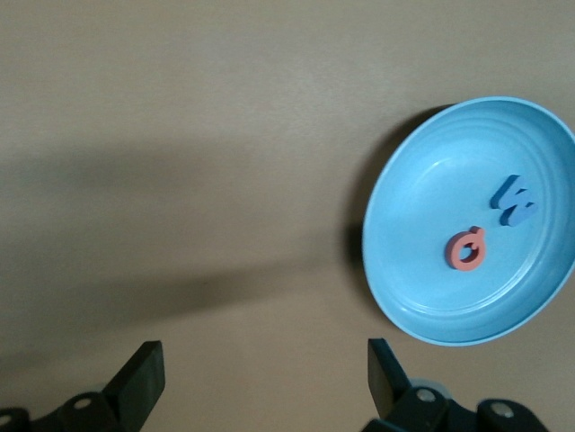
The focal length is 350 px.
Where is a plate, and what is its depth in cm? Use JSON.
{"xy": [421, 307], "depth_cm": 29.5}
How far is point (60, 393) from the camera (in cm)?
25.8
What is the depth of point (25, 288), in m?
0.237
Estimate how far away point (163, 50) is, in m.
0.222
